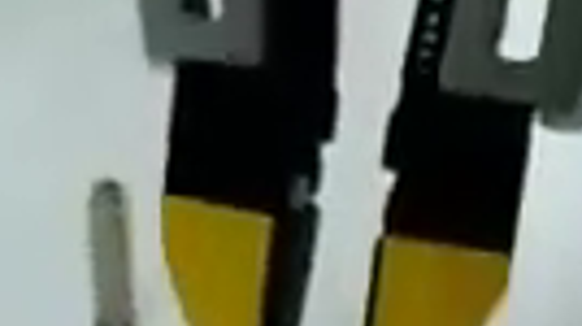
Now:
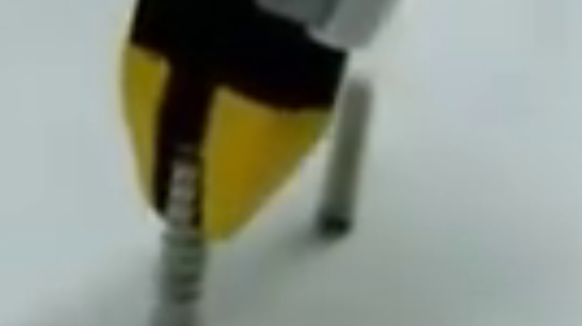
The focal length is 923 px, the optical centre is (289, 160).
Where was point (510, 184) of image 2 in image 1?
hidden
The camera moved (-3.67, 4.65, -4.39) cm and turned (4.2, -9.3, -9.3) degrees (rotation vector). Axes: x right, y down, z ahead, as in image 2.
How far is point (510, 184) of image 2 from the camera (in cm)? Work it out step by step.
Match in image 1: hidden, so can't triangulate
Depth by eye ≈ 41.3 cm
